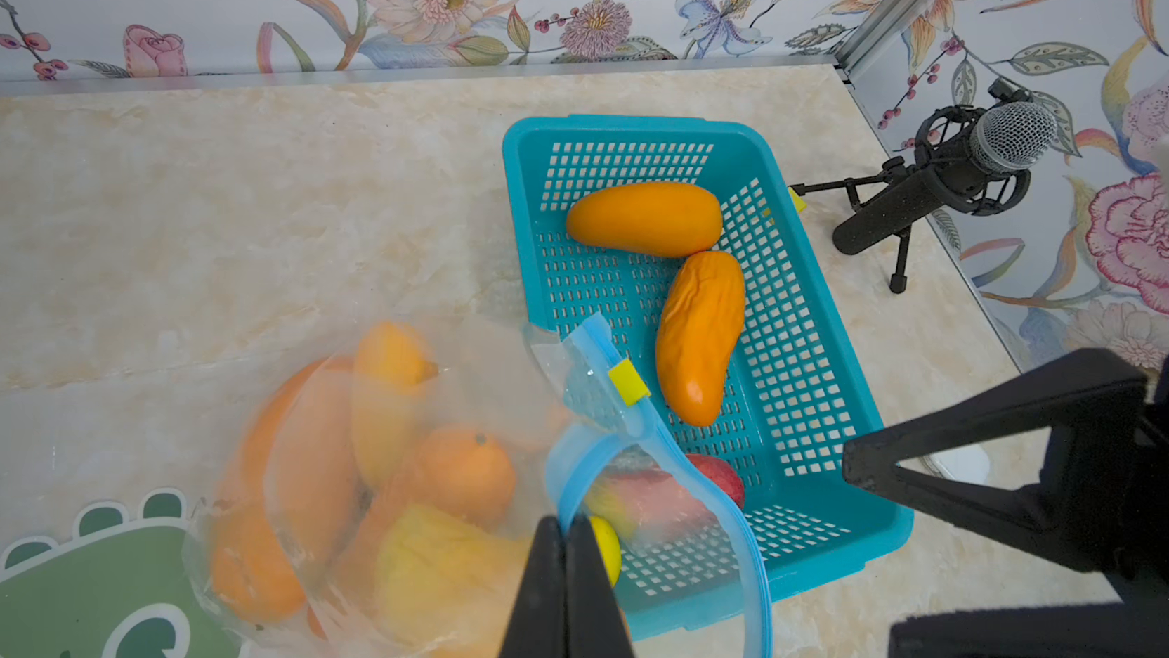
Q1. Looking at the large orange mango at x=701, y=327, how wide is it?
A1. approximately 67 millimetres

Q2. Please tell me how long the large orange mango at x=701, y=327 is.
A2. approximately 146 millimetres

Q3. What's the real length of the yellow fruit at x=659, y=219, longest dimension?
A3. approximately 146 millimetres

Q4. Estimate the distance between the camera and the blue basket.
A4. approximately 403 millimetres

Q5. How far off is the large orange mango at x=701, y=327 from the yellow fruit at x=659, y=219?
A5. approximately 97 millimetres

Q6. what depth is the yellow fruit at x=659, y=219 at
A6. approximately 425 millimetres

